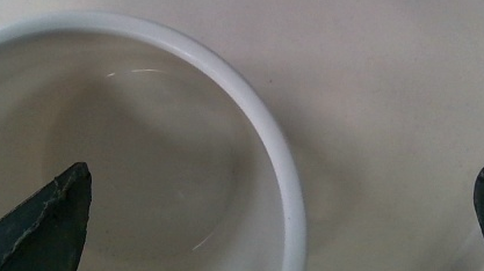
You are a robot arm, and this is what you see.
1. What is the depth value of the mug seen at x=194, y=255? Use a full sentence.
From where the picture was taken, the mug seen at x=194, y=255 is about 18 centimetres away.
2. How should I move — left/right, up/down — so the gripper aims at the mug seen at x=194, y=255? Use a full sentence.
In its own frame, the gripper should go toward the mug seen at x=194, y=255 by 3 centimetres to the left and 8 centimetres down.
